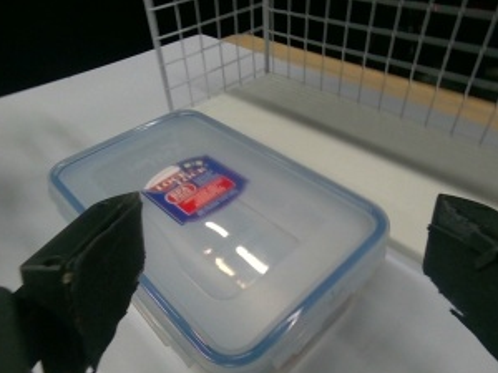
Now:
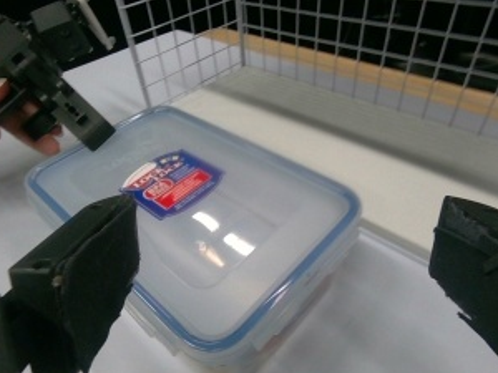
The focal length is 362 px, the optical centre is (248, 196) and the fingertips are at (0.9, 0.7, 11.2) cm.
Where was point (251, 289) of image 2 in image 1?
[272, 304]
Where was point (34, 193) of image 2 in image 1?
[55, 189]
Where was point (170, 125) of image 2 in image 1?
[194, 129]
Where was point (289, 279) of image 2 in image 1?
[312, 296]
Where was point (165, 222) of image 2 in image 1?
[186, 228]
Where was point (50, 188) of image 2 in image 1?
[72, 185]
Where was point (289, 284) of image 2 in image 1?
[312, 301]
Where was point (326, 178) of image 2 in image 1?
[353, 193]
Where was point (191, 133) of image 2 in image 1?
[216, 139]
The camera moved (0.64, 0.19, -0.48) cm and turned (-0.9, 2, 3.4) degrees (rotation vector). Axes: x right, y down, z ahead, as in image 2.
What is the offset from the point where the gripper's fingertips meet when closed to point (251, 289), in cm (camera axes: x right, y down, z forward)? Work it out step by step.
Same point in image 1: (272, 304)
Lens distortion: small
Without the rotation = (272, 304) rotated by (0.9, -2, -3.4) degrees = (265, 296)
Disparity in x = 265 − 251 = 14 px
Pixels from centre = 265 − 248 = 17 px
Depth = (focal length × move right − pixels from centre × move ahead) ÷ disparity = (362 × 0.64 − 17 × (-0.48)) ÷ 14 = (231.68 − (-8.16)) ÷ 14 = 239.84 ÷ 14 = 17.1 cm
Right of the camera = (x − centre x) × depth ÷ focal length = (251 − 248) × 17.1 ÷ 362 = 0.1 cm
Down from the camera = (y − centre y) × depth ÷ focal length = (289 − 196) × 17.1 ÷ 362 = 4.4 cm
Offset = (right, down, depth) − fingertips = (0.1, 4.4, 17.1) − (0.9, 0.7, 11.2) = (-0.8, 3.7, 5.9) cm
Between the fingers? no
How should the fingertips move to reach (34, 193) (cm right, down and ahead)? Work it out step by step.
Same point in image 1: (55, 189)
Lens distortion: small
Without the rotation = (55, 189) rotated by (0.9, -2, -3.4) degrees = (38, 195)
Disparity in x = 38 − 34 = 4 px, too small to triangulate
Depth by eye ≈ 22.5 cm
Right of the camera = (x − centre x) × depth ÷ focal length = (34 − 248) × 22.5 ÷ 362 = -13.3 cm
Down from the camera = (y − centre y) × depth ÷ focal length = (193 − 196) × 22.5 ÷ 362 = -0.2 cm
Offset = (right, down, depth) − fingertips = (-13.3, -0.2, 22.5) − (0.9, 0.7, 11.2) = (-14.2, -0.9, 11.3) cm
Between the fingers? no
